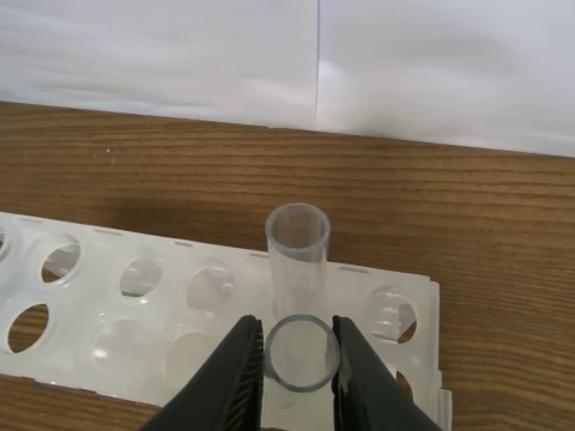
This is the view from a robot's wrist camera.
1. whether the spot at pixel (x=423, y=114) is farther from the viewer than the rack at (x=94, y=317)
Yes
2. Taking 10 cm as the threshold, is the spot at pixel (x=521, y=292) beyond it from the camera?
Yes
